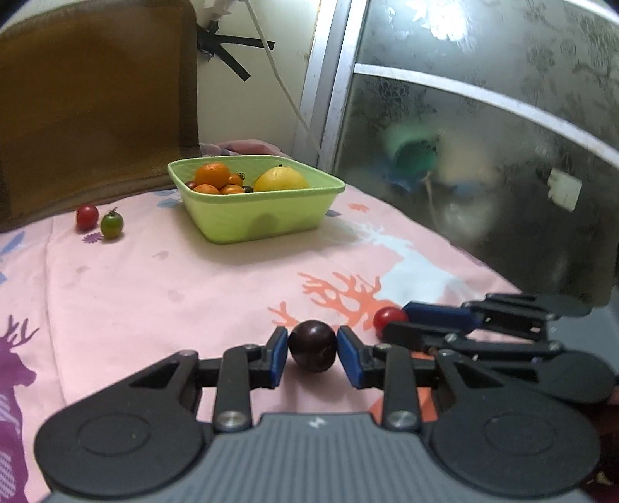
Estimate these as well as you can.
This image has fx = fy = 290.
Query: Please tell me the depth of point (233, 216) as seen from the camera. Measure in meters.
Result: Approx. 0.250 m.
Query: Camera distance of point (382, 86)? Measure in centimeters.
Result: Approx. 51.1 cm.
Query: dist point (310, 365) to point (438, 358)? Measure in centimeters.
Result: Approx. 7.4 cm.
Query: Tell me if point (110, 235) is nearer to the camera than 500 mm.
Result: Yes.
